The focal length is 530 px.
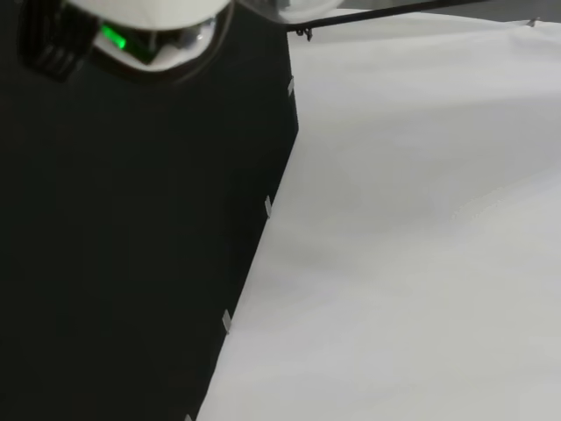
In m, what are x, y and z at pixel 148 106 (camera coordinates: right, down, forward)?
(-0.140, -0.109, 0.560)

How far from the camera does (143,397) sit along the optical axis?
1.991 feet

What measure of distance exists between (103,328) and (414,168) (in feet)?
2.265

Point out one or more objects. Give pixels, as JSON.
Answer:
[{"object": "weighing funnel", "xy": [285, 10]}]

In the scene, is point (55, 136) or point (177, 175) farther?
point (177, 175)

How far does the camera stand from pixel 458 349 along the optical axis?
0.766 m

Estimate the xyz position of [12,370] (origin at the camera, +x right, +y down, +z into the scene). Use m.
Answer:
(-0.203, 0.120, 0.406)

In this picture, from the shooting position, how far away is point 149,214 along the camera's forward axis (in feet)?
1.909

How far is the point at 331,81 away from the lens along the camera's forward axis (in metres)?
1.267

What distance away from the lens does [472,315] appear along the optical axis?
799mm

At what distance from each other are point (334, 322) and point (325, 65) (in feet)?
2.369

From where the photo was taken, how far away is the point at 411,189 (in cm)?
99.3

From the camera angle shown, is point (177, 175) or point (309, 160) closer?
point (177, 175)

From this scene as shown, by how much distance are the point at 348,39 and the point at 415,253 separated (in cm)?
70.7

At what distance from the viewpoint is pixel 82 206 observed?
469mm

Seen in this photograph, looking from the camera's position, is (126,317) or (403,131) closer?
(126,317)

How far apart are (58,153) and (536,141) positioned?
895mm

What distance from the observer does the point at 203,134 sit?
0.699 meters
